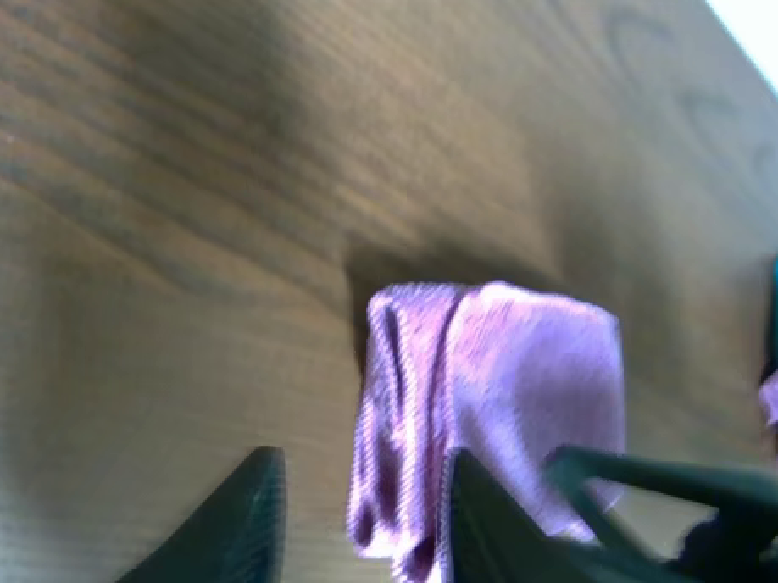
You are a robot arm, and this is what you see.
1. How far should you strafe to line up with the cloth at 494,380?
Right 5.5 centimetres.
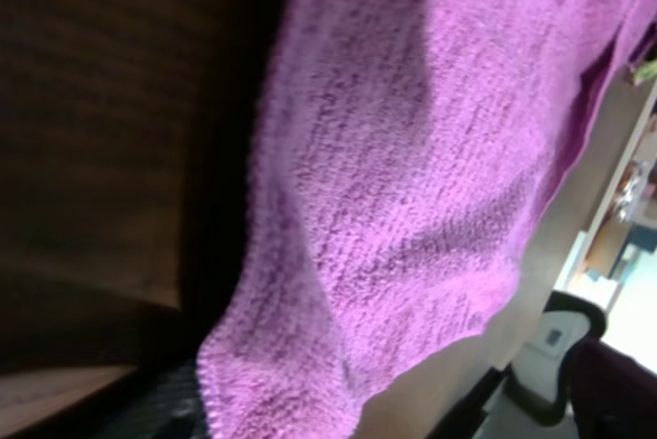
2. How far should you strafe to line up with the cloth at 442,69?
Right 1.7 centimetres.
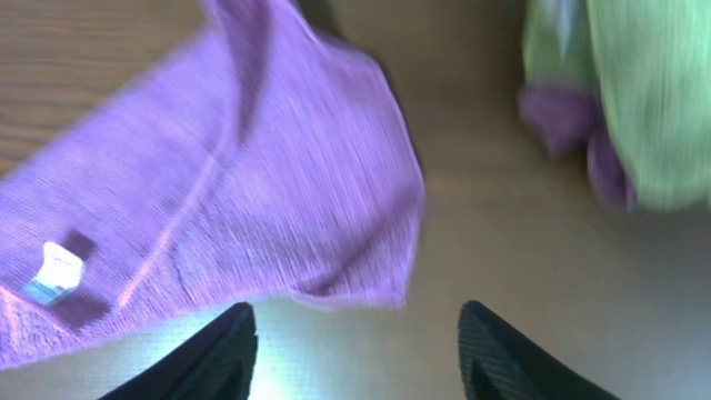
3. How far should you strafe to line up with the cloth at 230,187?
Left 8.2 centimetres.
